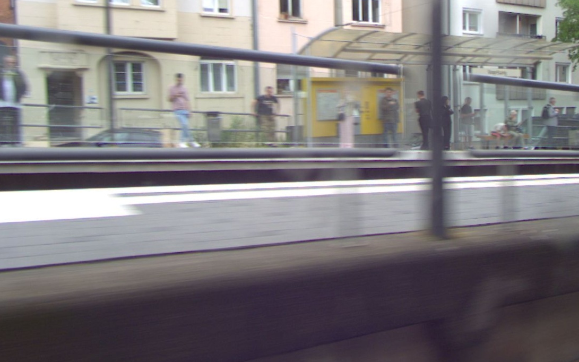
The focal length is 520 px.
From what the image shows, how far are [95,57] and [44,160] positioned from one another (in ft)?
40.5

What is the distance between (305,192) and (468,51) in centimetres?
1401

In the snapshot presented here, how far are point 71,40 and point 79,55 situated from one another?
622 millimetres

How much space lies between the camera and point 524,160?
1664cm

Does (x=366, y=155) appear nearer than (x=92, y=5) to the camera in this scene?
Yes

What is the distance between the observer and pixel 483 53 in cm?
1716

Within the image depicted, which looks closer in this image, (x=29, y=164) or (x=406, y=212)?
(x=406, y=212)

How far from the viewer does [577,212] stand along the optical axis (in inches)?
136

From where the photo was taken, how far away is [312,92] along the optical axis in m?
14.0

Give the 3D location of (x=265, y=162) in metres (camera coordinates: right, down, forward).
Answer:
(-0.57, -0.43, 12.38)

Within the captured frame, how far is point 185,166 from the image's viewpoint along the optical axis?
11577 mm

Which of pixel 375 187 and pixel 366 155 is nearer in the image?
pixel 375 187

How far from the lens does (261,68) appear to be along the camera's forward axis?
928 inches

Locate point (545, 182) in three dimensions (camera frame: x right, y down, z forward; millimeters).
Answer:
(2507, 17, 5003)

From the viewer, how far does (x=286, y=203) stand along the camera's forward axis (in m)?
3.40

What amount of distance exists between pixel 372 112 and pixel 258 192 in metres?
11.7

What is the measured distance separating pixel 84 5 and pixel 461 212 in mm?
19532

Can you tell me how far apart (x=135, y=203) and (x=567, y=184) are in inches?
157

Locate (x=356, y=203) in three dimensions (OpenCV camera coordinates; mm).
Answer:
(419, 132, 3245)

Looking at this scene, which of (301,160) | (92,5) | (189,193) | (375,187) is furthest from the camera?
(92,5)

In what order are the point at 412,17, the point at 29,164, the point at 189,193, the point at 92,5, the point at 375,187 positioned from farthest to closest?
the point at 92,5 → the point at 29,164 → the point at 375,187 → the point at 189,193 → the point at 412,17

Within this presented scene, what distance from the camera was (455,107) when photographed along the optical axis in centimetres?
289

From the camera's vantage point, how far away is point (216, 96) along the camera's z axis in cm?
2283
